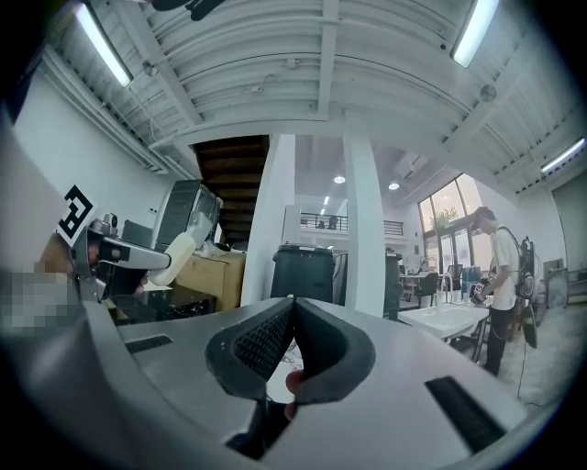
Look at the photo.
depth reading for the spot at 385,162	440 cm.
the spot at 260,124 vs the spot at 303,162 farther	The spot at 303,162.
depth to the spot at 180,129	142 cm.
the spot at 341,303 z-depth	128 cm.
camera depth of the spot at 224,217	290 cm.
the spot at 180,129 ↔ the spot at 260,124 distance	131 cm.
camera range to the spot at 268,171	137 cm.
